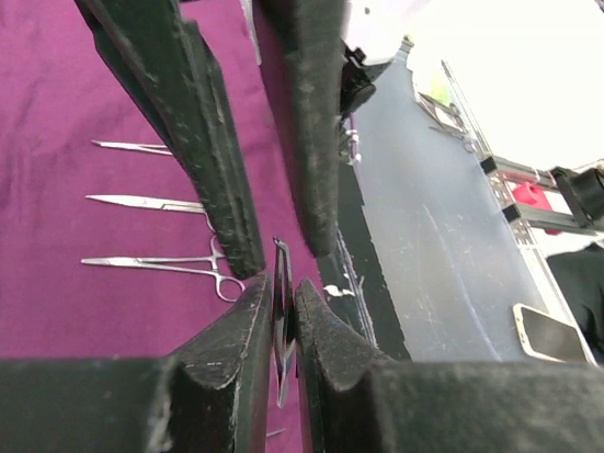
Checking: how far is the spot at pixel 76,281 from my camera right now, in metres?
0.316 metres
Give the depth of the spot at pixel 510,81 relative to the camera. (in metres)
1.161 metres
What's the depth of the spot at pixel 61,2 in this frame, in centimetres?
43.3 centimetres
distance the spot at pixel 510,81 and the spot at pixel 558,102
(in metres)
0.219 metres
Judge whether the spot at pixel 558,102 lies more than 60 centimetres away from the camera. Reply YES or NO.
YES
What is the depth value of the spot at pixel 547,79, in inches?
52.1 inches
